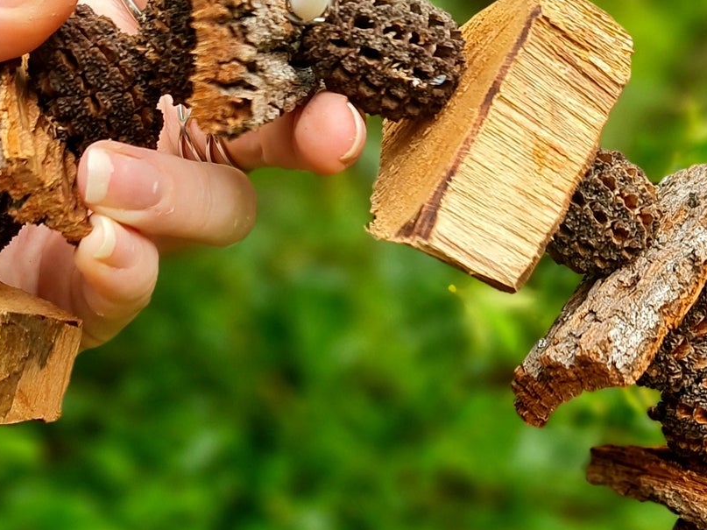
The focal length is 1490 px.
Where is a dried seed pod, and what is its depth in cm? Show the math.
Location: (385, 52)
Edge pixels: (307, 28), (460, 75)
Size in pixels = sqrt((460 - 307)^2 + (75 - 28)^2) = 160 px
Actual size: about 2.7 cm
Depth = focal length * actual size / size in pixels = 1490 * 2.7 / 160 = 25.1 cm
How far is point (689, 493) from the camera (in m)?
0.26
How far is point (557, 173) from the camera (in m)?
0.24
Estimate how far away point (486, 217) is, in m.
0.24
